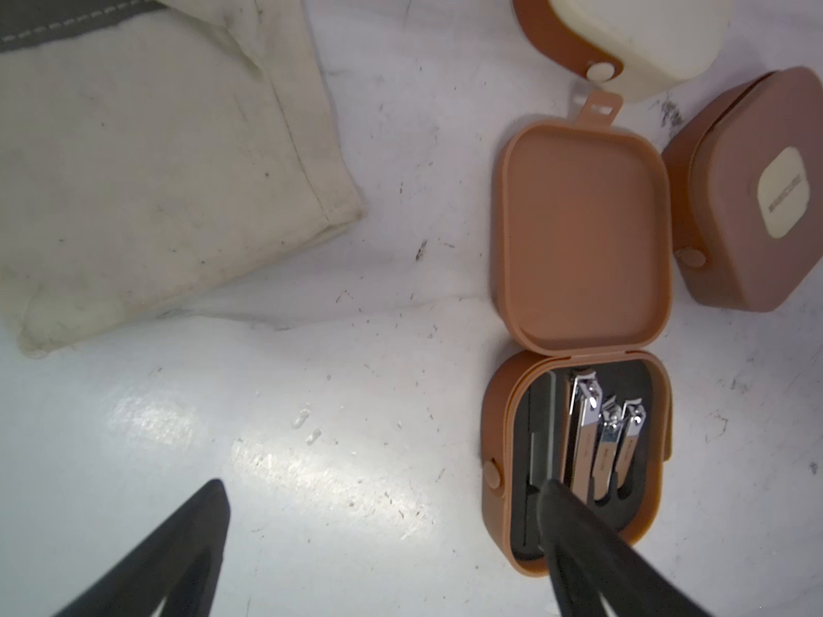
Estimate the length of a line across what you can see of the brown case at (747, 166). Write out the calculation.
Real span ≈ 11.7 cm
Edge pixels: (729, 90), (781, 303)
Apparent span = √((781 − 729)² + (303 − 90)²) = 219 px
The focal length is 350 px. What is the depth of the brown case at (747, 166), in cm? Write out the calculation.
Depth = focal length × real span ÷ apparent span = 350 × 11.7 ÷ 219 = 18.7 cm
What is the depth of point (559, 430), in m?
0.18
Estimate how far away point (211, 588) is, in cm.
8.1
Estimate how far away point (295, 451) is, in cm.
15.3
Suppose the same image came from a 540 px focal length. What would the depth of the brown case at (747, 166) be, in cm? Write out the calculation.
Depth = focal length × real span ÷ apparent span = 540 × 11.7 ÷ 219 = 28.8 cm
